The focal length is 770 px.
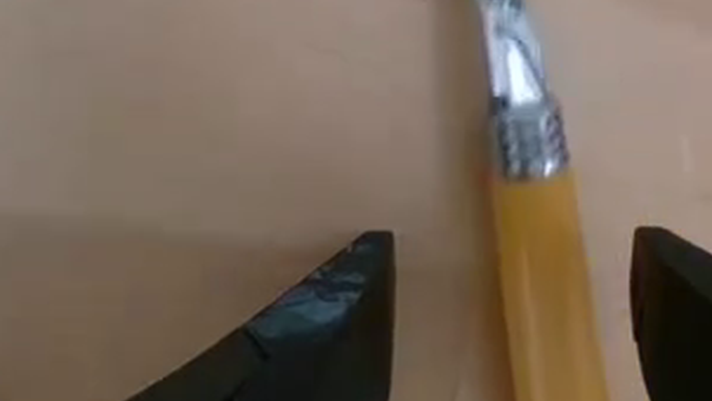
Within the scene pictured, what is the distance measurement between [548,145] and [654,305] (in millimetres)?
26

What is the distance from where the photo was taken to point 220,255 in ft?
0.339

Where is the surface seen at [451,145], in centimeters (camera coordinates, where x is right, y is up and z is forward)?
(1.4, 0.8, 11.1)

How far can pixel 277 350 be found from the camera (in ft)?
0.232

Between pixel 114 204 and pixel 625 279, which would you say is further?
pixel 625 279

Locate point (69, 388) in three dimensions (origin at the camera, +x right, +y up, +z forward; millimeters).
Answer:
(-35, -23, 101)

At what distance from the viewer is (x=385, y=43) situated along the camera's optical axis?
4.13 inches

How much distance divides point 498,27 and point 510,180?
2.1cm

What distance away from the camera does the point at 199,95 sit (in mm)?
98

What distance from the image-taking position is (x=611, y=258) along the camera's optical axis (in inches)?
4.90

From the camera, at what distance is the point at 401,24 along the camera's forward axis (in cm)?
10.5

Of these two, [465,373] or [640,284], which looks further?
[465,373]

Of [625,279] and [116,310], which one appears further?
[625,279]

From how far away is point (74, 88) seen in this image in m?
0.094

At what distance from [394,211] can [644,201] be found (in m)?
0.045

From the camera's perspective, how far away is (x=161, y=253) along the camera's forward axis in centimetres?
10.1

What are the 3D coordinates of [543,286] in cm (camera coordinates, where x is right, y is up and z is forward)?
(2.7, -1.2, 10.8)

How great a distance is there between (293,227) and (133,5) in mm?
35

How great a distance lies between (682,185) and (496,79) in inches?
1.79

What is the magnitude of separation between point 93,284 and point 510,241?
5.5cm

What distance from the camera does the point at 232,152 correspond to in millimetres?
101
